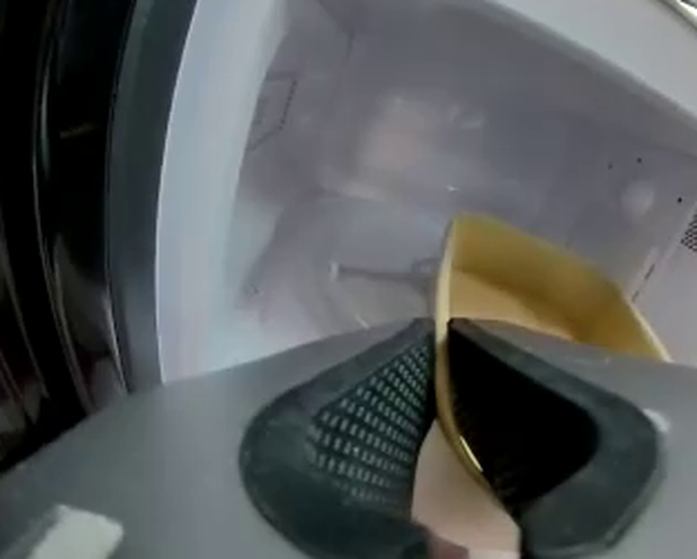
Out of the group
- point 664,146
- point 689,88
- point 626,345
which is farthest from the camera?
point 664,146

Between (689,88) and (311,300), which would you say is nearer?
(689,88)

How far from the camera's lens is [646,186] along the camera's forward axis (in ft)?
0.65

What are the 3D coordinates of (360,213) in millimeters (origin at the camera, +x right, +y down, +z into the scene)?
(11, -63, 331)

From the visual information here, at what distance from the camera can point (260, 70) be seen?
0.09m

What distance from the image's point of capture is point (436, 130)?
0.33 m

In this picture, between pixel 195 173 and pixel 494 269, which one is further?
pixel 494 269

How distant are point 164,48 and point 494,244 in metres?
0.18

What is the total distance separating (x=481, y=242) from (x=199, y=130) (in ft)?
0.49

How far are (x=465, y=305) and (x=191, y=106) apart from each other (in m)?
0.15

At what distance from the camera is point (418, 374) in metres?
0.11

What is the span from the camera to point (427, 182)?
360mm

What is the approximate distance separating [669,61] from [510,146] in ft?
0.92

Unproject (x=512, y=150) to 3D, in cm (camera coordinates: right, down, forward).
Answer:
(18.0, -13.7, 32.3)

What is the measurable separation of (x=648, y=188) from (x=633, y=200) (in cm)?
1.8

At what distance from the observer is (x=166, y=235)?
0.343ft

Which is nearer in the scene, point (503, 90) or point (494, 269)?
point (494, 269)

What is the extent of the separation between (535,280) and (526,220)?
0.22 m

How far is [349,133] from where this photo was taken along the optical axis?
33.6cm

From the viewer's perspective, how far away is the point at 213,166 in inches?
4.04

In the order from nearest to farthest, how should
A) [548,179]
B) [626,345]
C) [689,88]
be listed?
[689,88] < [626,345] < [548,179]

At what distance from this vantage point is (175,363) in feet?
0.46

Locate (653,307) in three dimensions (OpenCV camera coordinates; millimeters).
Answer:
(217, 39, 193)
